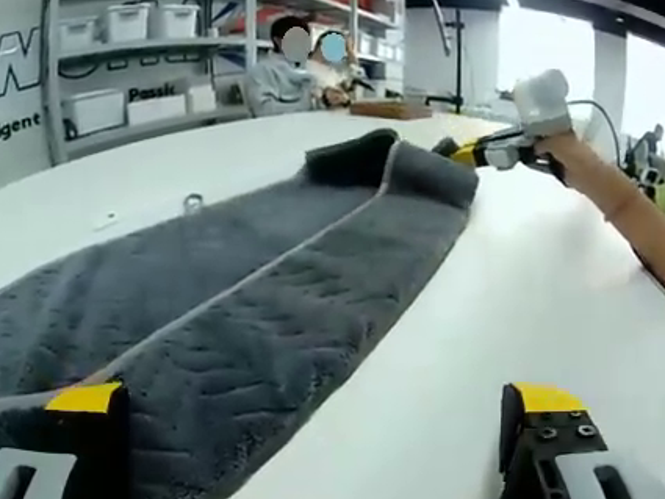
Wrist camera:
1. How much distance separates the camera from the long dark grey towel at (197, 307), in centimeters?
I'd say 18.5 centimeters.
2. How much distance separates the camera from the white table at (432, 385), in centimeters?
I'd say 15.0 centimeters.
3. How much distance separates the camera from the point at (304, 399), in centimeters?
I'd say 13.6 centimeters.
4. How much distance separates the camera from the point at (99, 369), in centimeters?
I'd say 13.3 centimeters.
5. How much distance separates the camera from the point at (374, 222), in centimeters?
I'd say 30.2 centimeters.
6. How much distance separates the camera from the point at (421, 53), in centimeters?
I'd say 495.1 centimeters.
